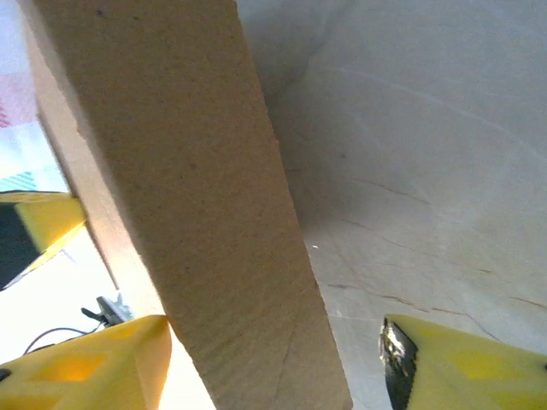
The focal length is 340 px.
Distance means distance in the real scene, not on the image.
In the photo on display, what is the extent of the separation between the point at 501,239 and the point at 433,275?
2.4cm

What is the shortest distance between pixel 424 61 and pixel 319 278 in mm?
92

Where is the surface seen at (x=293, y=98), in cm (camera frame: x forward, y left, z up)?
(11.5, -0.8, 3.7)

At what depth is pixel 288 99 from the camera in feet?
0.382

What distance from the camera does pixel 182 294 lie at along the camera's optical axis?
7.9 centimetres

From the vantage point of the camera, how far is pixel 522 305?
0.087m

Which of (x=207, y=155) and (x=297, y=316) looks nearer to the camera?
(x=207, y=155)

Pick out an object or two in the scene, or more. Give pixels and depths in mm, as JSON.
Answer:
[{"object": "box", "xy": [188, 171], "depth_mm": 75}]

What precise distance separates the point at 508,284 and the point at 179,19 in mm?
103

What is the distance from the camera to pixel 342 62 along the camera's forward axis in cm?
9.7

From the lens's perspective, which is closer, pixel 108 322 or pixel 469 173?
pixel 469 173

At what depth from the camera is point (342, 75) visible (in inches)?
3.87

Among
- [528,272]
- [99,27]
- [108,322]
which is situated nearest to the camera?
[99,27]

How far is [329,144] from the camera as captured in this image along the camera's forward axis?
0.111 meters

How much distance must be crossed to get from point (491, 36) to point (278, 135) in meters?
0.072

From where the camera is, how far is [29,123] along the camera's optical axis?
44.7cm

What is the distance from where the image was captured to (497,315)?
0.093 metres

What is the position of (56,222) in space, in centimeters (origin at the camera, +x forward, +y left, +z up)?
(22.2, 14.2, -1.1)
